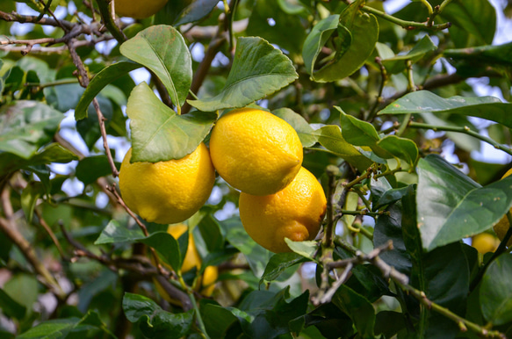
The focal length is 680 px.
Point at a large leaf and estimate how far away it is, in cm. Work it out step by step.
Location: (251, 75)
Opposite edges: (200, 110), (282, 54)
Apparent size = √((282 - 200)² + (110 - 54)²) = 99 px
True size ≈ 6.9 cm
Distance from the camera = focal length · true size / apparent size = 680 · 6.9 / 99 = 47.4 cm
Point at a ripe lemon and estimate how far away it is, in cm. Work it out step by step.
Location: (168, 186)
Opposite edges: (121, 194), (214, 177)
Apparent size = √((214 - 121)² + (194 - 177)²) = 95 px
True size ≈ 6.6 cm
Distance from the camera = focal length · true size / apparent size = 680 · 6.6 / 95 = 47.2 cm
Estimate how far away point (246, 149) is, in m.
0.464
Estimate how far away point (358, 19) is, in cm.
56.3
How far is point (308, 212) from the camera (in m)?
0.508
